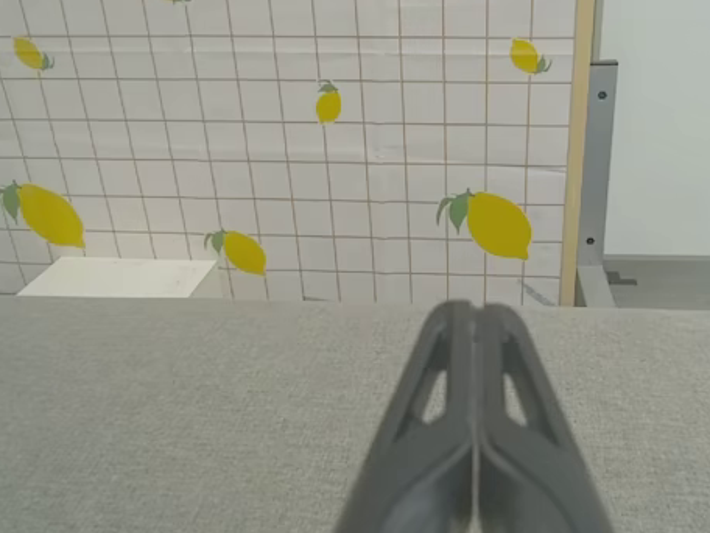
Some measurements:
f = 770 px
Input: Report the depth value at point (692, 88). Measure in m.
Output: 0.984
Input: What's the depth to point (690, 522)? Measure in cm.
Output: 28.3
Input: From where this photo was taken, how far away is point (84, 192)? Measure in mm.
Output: 1043
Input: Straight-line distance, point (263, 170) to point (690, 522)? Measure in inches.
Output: 30.3
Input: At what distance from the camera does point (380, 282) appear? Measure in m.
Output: 1.019
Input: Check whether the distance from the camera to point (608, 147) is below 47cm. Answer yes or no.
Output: no
